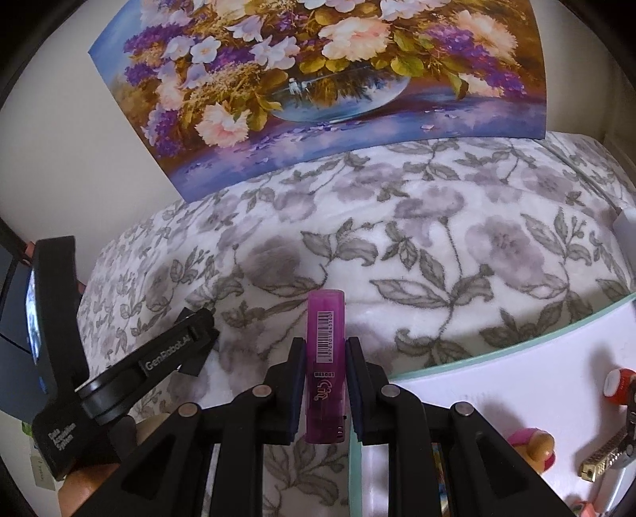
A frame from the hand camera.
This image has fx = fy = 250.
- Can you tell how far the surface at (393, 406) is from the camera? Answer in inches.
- 2.7 in.
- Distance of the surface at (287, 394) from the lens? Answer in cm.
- 7.6 cm.
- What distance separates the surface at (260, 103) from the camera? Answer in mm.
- 236 mm.
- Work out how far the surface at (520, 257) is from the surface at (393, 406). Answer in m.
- 0.170 m.
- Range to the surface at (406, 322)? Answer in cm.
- 16.0 cm.
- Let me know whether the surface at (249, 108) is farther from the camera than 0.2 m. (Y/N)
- Y.
